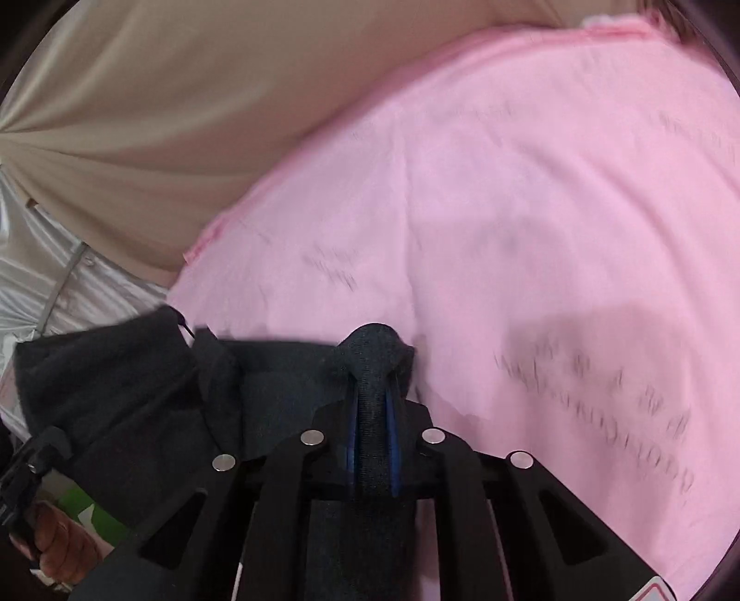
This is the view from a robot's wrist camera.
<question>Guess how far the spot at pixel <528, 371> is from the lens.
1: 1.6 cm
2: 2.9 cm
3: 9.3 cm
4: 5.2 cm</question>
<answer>3</answer>
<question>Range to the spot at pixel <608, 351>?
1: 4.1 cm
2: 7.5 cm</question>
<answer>2</answer>
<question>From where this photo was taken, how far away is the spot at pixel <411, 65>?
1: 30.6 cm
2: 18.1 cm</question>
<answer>1</answer>
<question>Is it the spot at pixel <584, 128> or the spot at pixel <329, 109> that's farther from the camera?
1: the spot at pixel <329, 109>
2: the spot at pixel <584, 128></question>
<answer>1</answer>
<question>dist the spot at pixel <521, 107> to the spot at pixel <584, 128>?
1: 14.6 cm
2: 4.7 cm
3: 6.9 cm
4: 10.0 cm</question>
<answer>3</answer>
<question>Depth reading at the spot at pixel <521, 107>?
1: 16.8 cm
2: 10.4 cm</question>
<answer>1</answer>
